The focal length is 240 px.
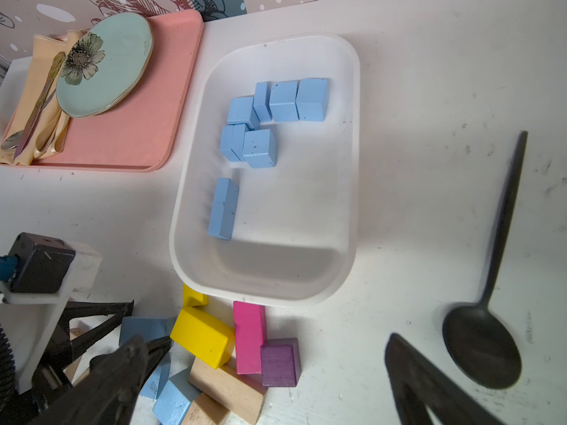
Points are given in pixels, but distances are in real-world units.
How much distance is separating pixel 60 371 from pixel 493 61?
0.478 metres

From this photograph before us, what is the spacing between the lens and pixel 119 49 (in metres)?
0.395

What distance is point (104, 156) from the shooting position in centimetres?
34.9

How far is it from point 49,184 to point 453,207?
559 millimetres

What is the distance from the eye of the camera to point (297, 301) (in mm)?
178

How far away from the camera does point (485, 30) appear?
274mm

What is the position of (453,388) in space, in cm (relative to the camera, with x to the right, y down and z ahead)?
(4.7, 4.6, 7.2)

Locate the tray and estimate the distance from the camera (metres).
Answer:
[296, 191], 0.268 metres

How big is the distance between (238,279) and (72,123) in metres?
0.403

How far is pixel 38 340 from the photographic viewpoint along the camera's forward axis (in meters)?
0.159

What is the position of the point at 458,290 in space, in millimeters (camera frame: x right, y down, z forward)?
(148, 63, 217)

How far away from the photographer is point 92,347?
273mm

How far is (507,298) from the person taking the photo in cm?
20.9

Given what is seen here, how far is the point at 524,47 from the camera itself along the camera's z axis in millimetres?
260

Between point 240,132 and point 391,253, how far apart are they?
0.642 feet

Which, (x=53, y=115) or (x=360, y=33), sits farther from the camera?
(x=53, y=115)

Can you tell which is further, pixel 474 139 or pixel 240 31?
pixel 240 31

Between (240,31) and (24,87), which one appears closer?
(240,31)
